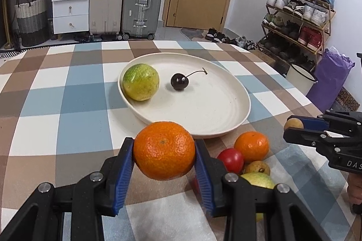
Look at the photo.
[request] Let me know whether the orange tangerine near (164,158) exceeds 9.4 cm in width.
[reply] no
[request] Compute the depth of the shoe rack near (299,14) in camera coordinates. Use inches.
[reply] Close to 40.2 in.
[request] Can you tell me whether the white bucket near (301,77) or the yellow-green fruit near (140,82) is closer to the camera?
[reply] the yellow-green fruit
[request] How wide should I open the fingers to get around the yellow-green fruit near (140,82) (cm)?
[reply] Maybe 4.7 cm.
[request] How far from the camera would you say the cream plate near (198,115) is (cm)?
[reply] Looks like 24.4 cm.
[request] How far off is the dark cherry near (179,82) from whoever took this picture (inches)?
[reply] Depth: 10.6 in.
